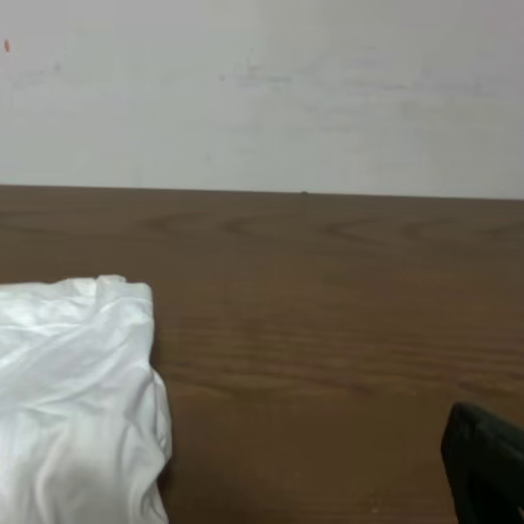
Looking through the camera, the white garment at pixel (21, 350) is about 28.0 centimeters away.
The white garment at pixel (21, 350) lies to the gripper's left.
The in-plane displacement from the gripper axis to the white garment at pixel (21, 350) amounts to 11.2 centimeters to the left and 9.8 centimeters down.
